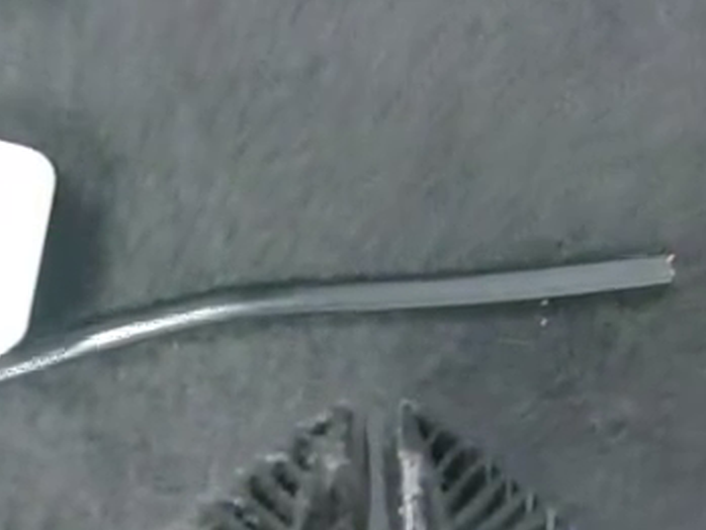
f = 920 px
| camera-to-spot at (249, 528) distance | 10 cm. |
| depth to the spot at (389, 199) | 14 cm. |
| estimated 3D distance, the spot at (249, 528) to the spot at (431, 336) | 5 cm. |
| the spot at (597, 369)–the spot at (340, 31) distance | 7 cm. |
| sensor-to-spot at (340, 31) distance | 14 cm. |
